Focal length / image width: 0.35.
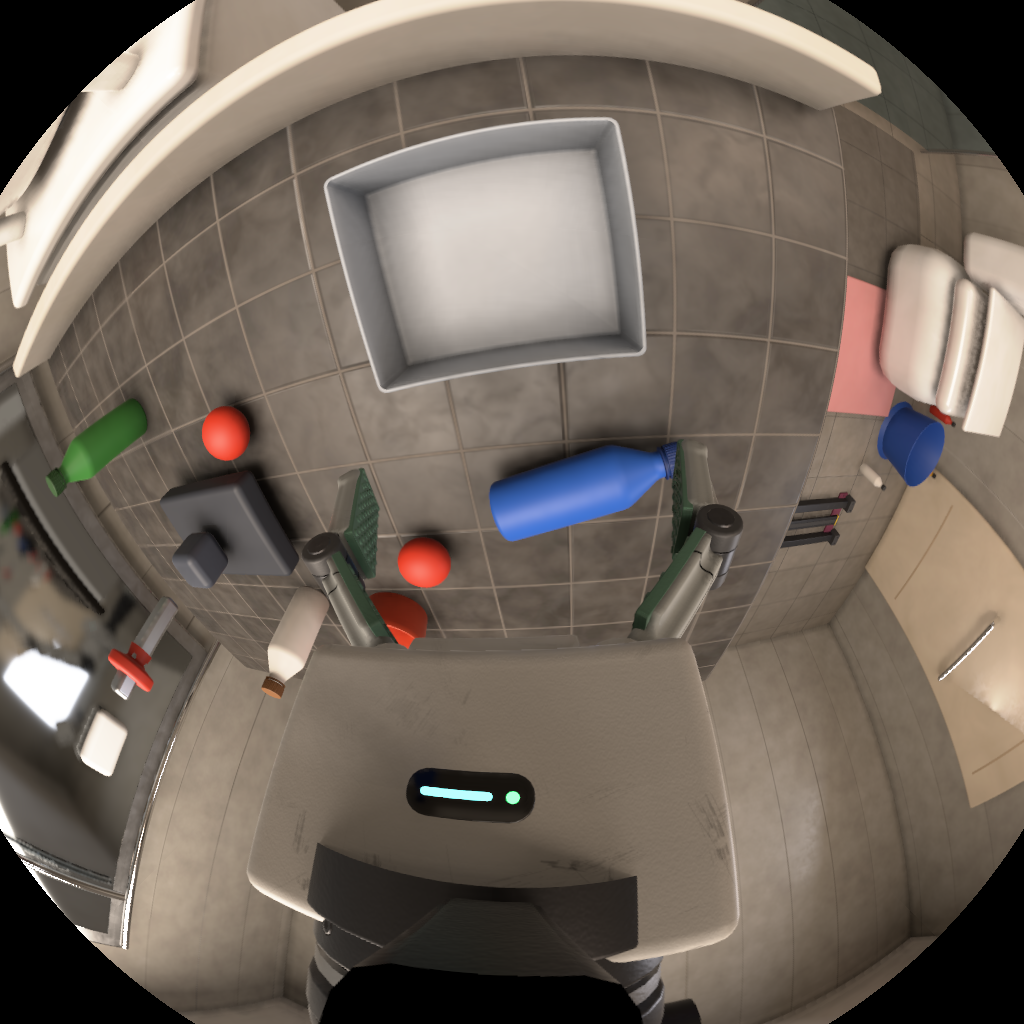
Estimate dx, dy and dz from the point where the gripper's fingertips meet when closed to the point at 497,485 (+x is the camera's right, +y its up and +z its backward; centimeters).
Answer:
(-1.5, 0.5, -13.9)

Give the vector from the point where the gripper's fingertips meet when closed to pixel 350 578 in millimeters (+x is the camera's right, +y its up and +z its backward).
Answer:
(-51, -37, 57)

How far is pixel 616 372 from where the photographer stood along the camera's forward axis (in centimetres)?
25.9

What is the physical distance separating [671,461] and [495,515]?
14.5cm

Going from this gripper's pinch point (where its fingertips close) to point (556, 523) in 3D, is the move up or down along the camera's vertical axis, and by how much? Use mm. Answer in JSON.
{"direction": "down", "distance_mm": 26}

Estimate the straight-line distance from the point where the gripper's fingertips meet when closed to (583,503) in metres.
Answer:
0.125

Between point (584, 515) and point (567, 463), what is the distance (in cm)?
4.3

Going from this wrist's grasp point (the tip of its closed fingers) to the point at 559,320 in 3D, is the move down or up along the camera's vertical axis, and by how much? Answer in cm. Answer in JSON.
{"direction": "up", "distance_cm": 12.1}

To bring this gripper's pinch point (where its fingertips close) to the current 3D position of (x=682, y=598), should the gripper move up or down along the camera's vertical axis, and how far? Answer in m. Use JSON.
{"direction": "down", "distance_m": 0.039}

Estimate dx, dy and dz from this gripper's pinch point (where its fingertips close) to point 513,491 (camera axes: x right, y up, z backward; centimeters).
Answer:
(-0.1, -0.1, -12.8)

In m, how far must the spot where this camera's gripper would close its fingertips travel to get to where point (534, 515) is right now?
0.126

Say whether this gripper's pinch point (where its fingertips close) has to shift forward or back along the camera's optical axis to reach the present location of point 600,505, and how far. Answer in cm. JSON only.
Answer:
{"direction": "forward", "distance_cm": 11.3}

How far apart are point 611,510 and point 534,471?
69mm

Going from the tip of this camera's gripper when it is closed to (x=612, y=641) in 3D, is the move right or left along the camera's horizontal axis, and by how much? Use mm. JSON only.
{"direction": "right", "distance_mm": 19}

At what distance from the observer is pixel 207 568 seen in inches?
11.37

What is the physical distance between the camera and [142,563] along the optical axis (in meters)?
0.846

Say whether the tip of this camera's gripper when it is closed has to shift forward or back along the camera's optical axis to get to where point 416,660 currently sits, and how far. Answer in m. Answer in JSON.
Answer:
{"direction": "back", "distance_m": 0.096}

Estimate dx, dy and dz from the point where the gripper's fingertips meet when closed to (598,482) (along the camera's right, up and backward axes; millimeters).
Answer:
(61, 5, -106)

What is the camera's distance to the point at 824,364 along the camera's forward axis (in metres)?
0.226

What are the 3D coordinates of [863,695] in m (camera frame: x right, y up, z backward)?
(2.379, -1.242, -1.392)
